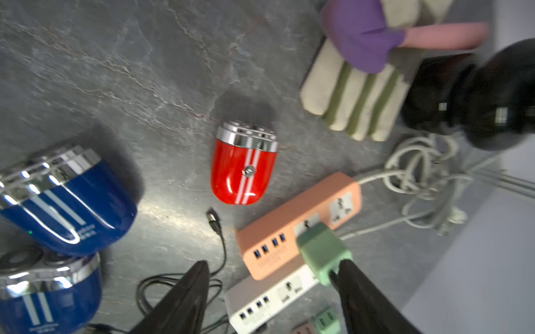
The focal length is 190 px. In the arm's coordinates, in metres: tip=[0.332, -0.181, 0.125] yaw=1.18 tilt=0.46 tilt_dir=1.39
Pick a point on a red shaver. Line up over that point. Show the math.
Red shaver: at (243, 170)
Where the gripper would land: (231, 198)
Offset right in the picture ~ 0.011 m
Offset up in the picture ~ 0.022 m
Picture right, in the arm's axes = (cos(yaw), sin(yaw)) = (cos(1.18), sin(1.18)) = (0.381, 0.925)
Picture up, in the arm's axes = (-sin(yaw), cos(yaw)) = (-0.925, 0.381)
Move = offset right * picture right + offset up * picture up = 0.011 * (0.381, 0.925) + 0.022 * (-0.925, 0.381) = (-0.016, 0.019) m
New position = tip + move = (0.332, -0.181) + (-0.016, 0.019) = (0.316, -0.162) m
Distance to move = sqrt((-0.016)**2 + 0.019**2) = 0.025 m
Already lined up (within 0.02 m)? 0.025 >= 0.02, so no
